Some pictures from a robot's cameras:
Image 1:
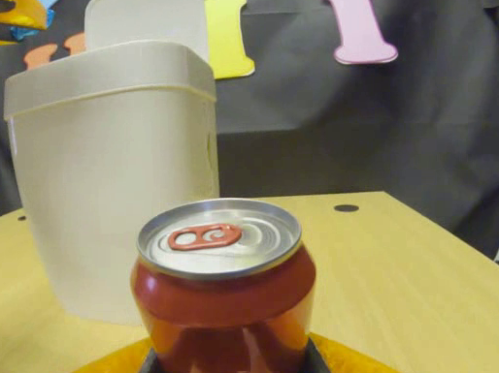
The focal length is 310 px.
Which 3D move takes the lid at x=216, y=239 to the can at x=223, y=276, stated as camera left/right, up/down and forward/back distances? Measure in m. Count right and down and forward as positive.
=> (0.003, 0.009, -0.014)
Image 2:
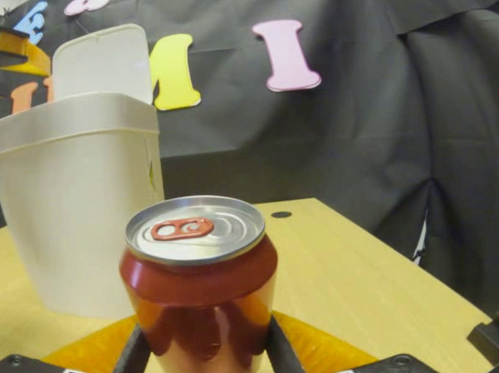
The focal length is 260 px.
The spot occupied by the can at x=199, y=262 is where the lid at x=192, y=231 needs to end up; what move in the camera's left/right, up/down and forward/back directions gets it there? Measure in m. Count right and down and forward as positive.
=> (0.003, 0.009, -0.014)
